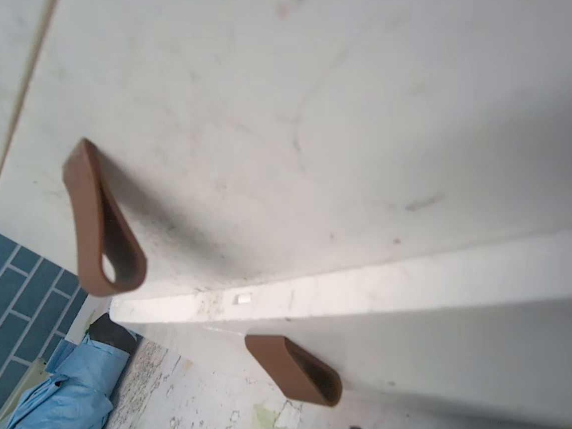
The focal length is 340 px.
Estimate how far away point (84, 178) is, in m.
0.08
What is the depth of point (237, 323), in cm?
11.5
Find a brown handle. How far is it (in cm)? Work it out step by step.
Location: (102, 230)
Opposite edges: (65, 164), (122, 292)
Size in the image = √((122 - 65)² + (292 - 164)²) = 140 px
Real size ≈ 3.3 cm
Depth = focal length × real size / size in the image = 340 × 3.3 / 140 = 8.0 cm
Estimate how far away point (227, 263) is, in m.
0.10
